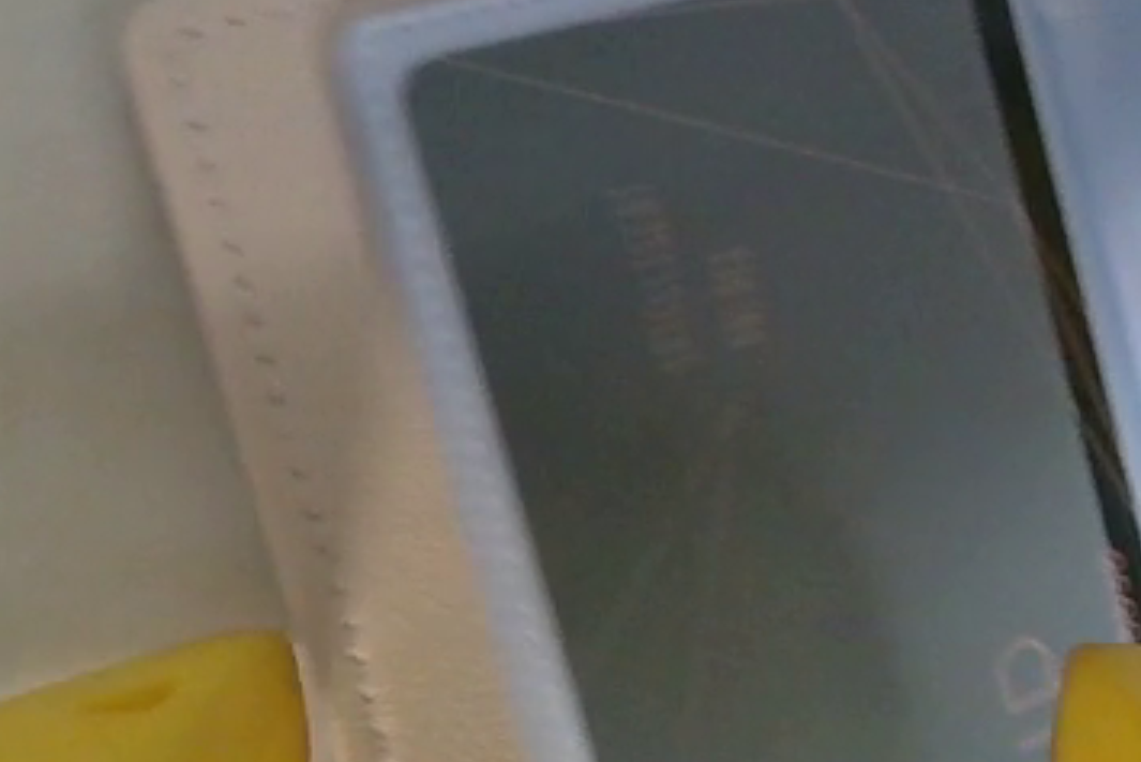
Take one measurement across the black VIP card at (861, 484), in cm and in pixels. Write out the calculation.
Real span ≈ 5.3 cm
Edge pixels: (542, 563), (1107, 425)
Apparent span = √((1107 - 542)² + (563 - 425)²) = 582 px
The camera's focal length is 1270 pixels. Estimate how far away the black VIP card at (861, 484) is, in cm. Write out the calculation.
Depth = focal length × real span / apparent span = 1270 × 5.3 / 582 = 11.6 cm
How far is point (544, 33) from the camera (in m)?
0.11
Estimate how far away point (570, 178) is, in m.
0.10
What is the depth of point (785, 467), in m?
0.11
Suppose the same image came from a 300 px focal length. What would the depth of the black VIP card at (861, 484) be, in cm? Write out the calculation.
Depth = focal length × real span / apparent span = 300 × 5.3 / 582 = 2.7 cm
